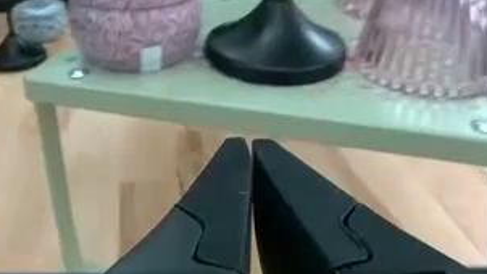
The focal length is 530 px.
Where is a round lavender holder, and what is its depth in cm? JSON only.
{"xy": [136, 7], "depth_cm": 22.0}
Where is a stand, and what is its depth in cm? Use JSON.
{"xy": [274, 49], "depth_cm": 23.0}
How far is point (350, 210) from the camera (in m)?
0.074
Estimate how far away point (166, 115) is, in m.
0.222
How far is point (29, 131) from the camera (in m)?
0.453
